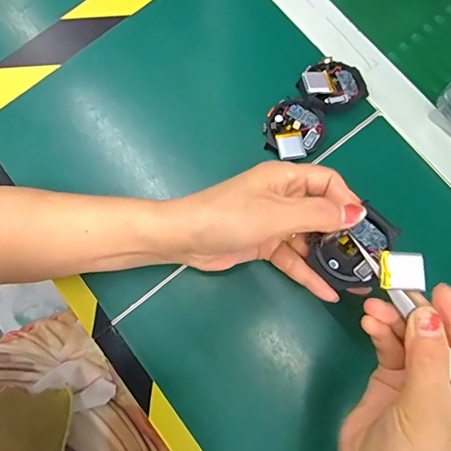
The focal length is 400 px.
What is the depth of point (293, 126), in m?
0.326
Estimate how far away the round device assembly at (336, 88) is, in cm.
33.7
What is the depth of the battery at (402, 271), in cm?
22.7
